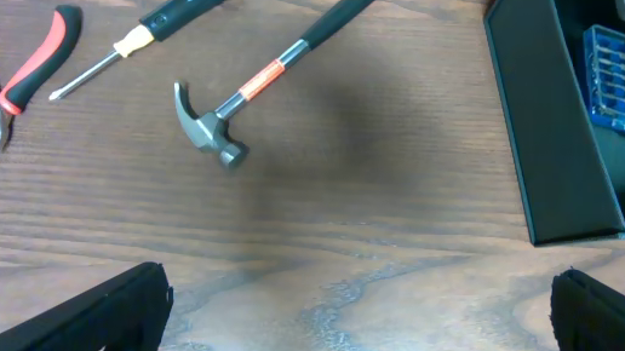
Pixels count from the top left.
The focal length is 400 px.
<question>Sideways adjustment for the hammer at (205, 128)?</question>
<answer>3.9 inches to the left.</answer>
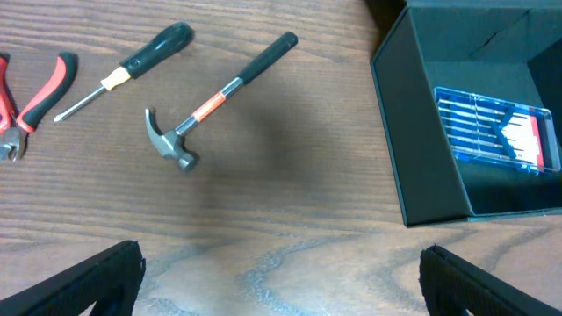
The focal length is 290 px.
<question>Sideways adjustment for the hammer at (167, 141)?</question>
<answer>3.9 inches to the left.</answer>
